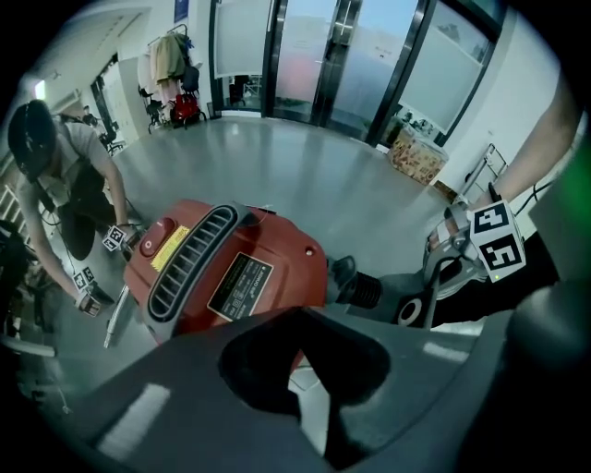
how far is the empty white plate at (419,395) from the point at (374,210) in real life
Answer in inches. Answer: I can't spot any empty white plate.
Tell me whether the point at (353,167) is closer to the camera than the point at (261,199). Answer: No
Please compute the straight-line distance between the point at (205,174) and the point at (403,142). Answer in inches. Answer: 71.2 inches
